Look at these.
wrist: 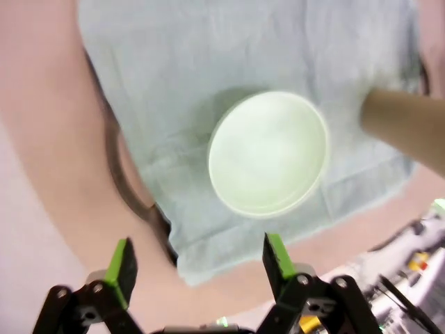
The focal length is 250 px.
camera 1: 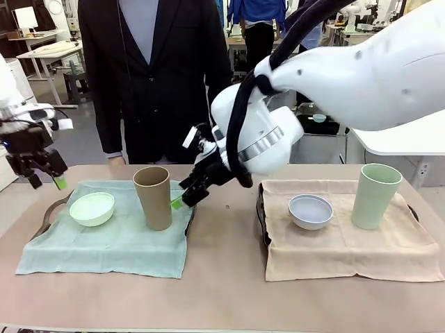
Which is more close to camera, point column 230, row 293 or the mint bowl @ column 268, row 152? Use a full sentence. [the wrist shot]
Between point column 230, row 293 and the mint bowl @ column 268, row 152, the one that comes first in depth is the mint bowl @ column 268, row 152.
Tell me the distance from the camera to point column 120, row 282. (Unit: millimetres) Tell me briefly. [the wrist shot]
The camera depth at point column 120, row 282 is 100 millimetres.
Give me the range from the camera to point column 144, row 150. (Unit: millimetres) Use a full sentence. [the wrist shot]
The estimated depth of point column 144, row 150 from the camera is 232 millimetres.
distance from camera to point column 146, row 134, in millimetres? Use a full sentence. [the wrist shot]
The camera is separated from point column 146, row 134 by 227 millimetres.
